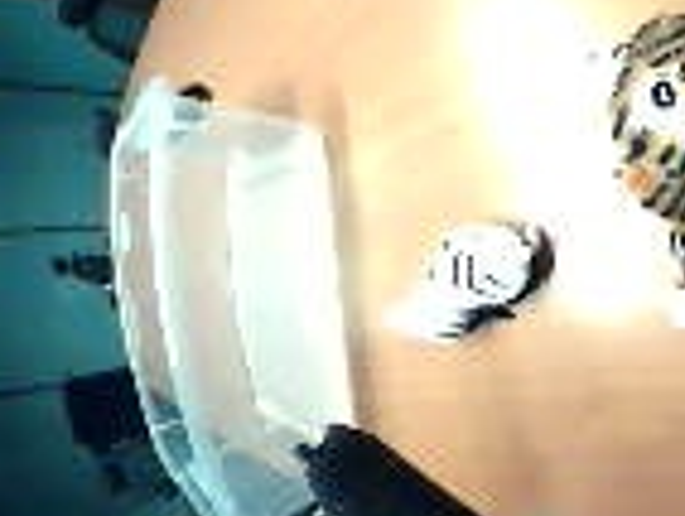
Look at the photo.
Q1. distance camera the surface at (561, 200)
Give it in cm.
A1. 20.4

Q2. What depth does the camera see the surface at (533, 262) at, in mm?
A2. 227

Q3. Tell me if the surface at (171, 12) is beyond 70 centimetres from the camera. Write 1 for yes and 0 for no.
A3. 1

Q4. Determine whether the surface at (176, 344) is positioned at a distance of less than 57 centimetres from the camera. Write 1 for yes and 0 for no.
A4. 1

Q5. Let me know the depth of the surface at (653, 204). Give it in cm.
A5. 12.4

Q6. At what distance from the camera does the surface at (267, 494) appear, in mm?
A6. 327

